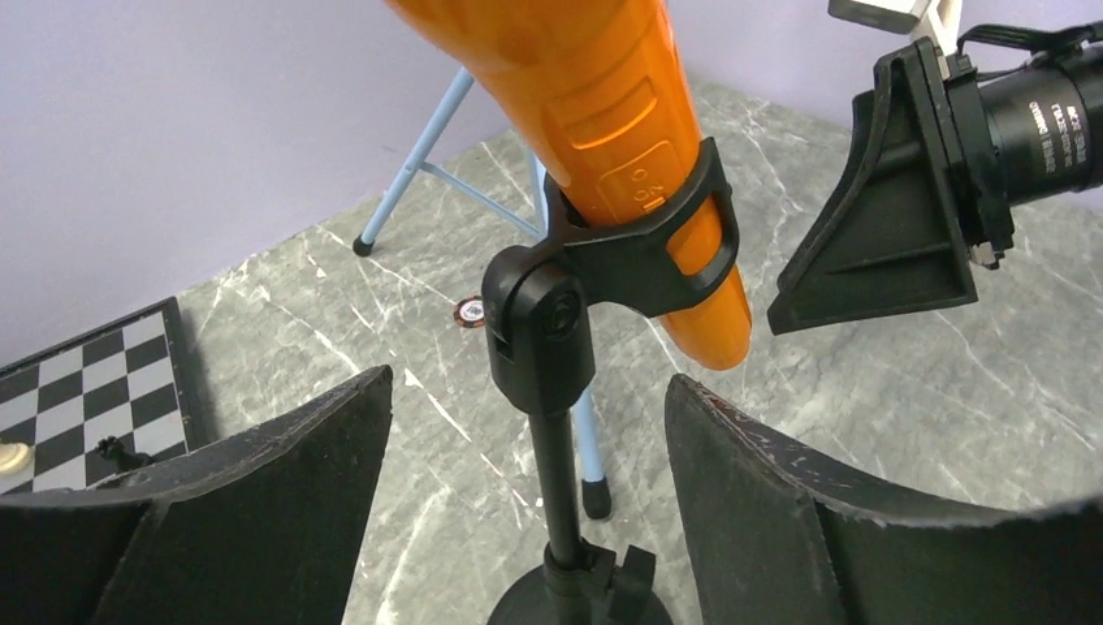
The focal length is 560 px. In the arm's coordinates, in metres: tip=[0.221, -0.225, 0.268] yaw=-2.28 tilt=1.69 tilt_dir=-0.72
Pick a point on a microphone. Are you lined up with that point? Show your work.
Microphone: pixel (598, 104)
Going straight down, the gripper lands at: (527, 382)
Offset right in the image ≈ 0.021 m
Offset up in the image ≈ 0.001 m
Image right, in the arm's axes = (cos(yaw), sin(yaw)) = (cos(-2.28), sin(-2.28)) = (-0.651, -0.759)
Image up, in the arm's axes = (-sin(yaw), cos(yaw)) = (0.759, -0.651)
Move = offset right * image right + offset up * image up = 0.021 * (-0.651, -0.759) + 0.001 * (0.759, -0.651) = (-0.013, -0.017) m
Goal = tip + move = (0.221, -0.225) + (-0.013, -0.017) = (0.208, -0.242) m
Distance to move = sqrt((-0.013)^2 + (-0.017)^2) = 0.021 m
Lined up (within 0.02 m)? 0.021 >= 0.02, so no
